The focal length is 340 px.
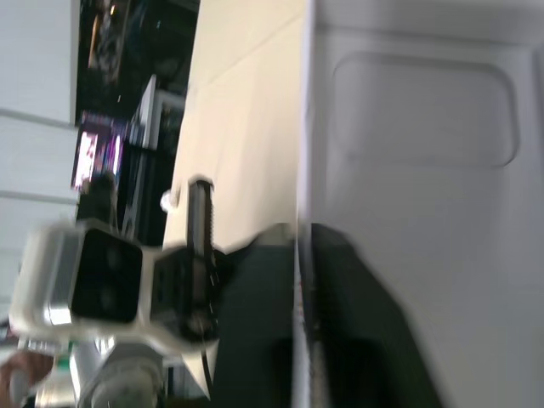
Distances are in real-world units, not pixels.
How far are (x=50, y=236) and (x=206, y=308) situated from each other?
7.8 cm

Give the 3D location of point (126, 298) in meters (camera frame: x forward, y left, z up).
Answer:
(0.158, 0.067, -0.045)

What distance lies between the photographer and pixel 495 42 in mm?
138

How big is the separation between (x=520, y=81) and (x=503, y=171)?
0.04 meters

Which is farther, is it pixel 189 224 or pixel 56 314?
pixel 189 224

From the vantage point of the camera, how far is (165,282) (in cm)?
17.0

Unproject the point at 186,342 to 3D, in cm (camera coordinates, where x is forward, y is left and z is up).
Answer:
(17.6, 4.3, -7.3)

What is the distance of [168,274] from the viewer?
0.559ft

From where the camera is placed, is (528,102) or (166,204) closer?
(528,102)

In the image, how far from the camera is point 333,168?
120 millimetres

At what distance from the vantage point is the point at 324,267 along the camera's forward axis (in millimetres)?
72

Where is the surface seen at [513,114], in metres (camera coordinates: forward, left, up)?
(0.133, -0.099, 0.036)

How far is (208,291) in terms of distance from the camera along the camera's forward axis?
0.568ft

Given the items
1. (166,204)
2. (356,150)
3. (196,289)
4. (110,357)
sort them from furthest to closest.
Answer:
(166,204) > (110,357) > (196,289) > (356,150)

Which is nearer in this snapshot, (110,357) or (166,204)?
(110,357)

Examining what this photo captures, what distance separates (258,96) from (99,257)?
0.28m

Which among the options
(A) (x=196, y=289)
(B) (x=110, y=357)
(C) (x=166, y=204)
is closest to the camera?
(A) (x=196, y=289)

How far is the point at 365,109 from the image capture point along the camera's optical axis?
0.416 feet

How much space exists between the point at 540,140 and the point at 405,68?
0.06 meters

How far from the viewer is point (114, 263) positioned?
15.3 cm

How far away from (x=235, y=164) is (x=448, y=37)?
29.6 centimetres

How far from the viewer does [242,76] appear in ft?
1.37

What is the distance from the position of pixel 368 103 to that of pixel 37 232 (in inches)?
5.75
